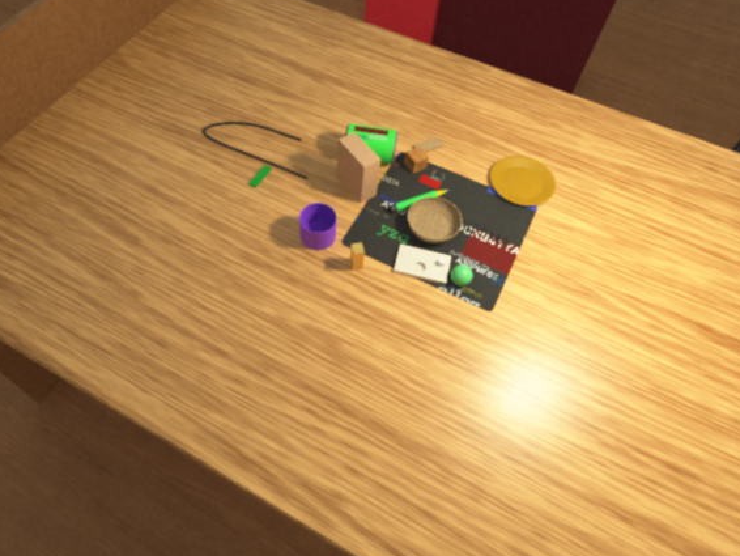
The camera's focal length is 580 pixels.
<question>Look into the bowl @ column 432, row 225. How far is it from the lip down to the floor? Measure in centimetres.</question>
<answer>3 centimeters</answer>
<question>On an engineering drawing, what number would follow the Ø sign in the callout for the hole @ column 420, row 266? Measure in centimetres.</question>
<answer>2 centimeters</answer>
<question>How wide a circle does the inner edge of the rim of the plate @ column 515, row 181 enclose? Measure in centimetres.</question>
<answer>13 centimeters</answer>
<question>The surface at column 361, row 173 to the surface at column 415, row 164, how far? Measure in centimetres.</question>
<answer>15 centimeters</answer>
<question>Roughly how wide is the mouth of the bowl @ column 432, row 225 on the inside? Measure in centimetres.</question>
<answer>11 centimeters</answer>
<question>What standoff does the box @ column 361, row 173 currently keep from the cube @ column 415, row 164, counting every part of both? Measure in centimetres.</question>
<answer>10 centimeters</answer>
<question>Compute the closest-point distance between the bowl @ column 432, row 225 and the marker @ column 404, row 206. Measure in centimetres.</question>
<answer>1 centimeter</answer>
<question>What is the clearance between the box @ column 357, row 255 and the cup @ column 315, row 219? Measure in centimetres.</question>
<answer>5 centimeters</answer>
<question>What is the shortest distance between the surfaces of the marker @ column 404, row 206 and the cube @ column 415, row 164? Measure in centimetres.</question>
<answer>7 centimeters</answer>
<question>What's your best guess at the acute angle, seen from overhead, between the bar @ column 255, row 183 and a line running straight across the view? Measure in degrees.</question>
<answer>62°</answer>
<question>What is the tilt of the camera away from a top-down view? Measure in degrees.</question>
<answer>31°</answer>
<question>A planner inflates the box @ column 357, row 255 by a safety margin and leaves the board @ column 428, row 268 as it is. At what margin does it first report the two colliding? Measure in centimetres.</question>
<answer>6 centimeters</answer>
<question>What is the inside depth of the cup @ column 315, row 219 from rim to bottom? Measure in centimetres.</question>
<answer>6 centimeters</answer>
